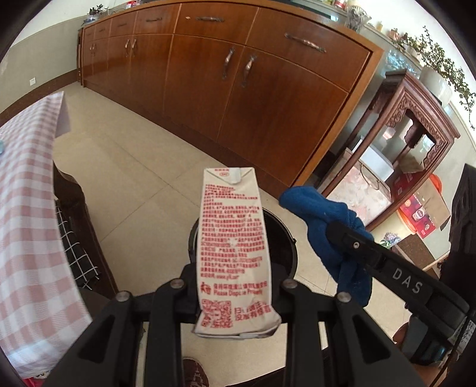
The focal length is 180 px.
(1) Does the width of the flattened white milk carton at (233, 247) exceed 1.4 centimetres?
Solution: Yes
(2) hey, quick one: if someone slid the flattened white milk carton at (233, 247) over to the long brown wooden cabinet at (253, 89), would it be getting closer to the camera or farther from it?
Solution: farther
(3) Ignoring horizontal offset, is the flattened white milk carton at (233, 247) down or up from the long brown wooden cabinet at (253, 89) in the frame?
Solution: down
